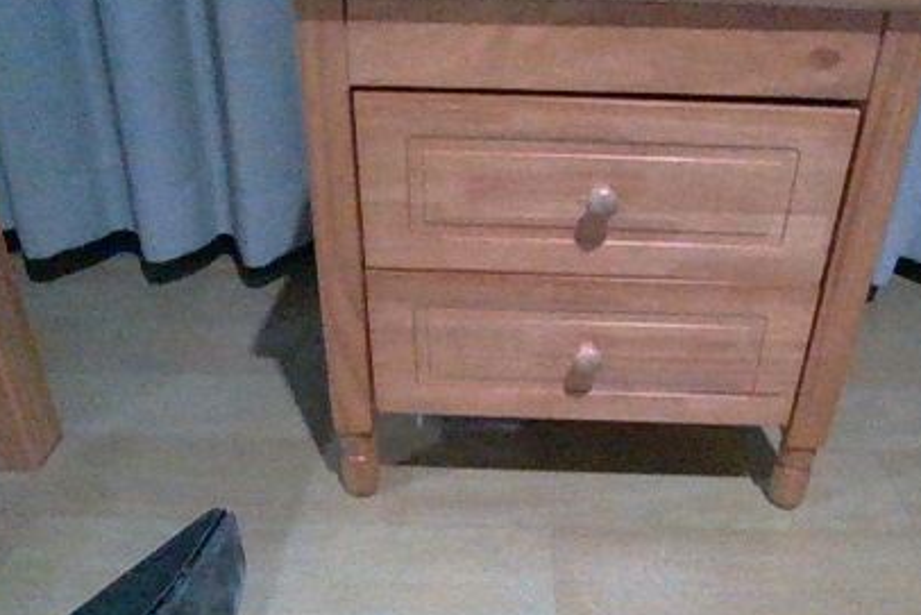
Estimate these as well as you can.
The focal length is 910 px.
Operator: Given a maximum jaw aperture of 200 millimetres, is the drawer at [482, 182] too wide to be grasped between the jaws? True or false?
Robot: False
Operator: Looking through the camera, how would the drawer at [482, 182] have to move, left/right, up/down and forward/back, to end up at the nightstand at [606, 130]? (in millimetres) No need to be exact.
Robot: Right: 91 millimetres, up: 34 millimetres, back: 21 millimetres
